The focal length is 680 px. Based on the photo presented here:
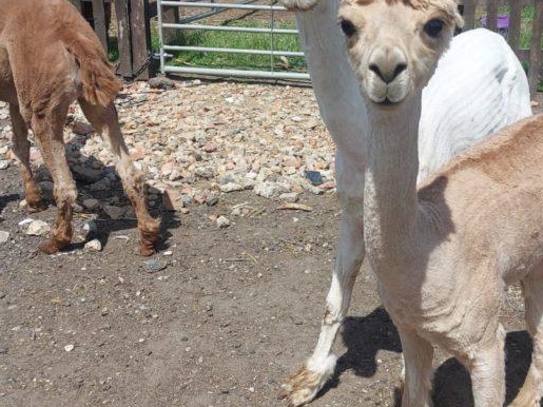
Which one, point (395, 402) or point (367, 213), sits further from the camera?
point (395, 402)

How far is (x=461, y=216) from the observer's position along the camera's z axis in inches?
91.5

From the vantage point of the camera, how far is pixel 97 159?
6.69 meters

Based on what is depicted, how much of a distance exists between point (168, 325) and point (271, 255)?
1034mm

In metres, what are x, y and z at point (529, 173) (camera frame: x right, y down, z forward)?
(1.00, -0.12, 2.54)

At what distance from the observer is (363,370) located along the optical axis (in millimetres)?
3786

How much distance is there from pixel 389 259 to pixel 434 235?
20 centimetres

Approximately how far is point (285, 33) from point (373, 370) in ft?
21.6

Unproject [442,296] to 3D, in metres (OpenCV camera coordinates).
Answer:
(0.57, 0.31, 2.20)

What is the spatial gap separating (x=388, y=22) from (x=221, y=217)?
3917 mm

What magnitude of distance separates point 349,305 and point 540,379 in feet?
3.94

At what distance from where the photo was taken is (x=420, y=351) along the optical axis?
2.64 metres

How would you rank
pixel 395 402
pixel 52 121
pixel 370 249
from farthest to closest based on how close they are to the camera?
pixel 52 121 → pixel 395 402 → pixel 370 249

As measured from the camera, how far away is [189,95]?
845cm

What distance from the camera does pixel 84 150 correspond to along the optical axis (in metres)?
6.90

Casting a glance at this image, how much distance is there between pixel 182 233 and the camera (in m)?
5.36

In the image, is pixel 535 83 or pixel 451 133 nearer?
pixel 451 133

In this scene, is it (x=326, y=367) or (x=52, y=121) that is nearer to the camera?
(x=326, y=367)

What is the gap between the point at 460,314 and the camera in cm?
224

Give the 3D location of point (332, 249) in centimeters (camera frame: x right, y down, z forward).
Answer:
(46, 34, 502)

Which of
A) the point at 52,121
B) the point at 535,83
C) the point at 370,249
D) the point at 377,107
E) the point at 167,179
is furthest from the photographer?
the point at 535,83

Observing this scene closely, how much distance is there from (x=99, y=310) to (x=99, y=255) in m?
0.71

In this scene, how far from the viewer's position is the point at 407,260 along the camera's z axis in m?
2.12
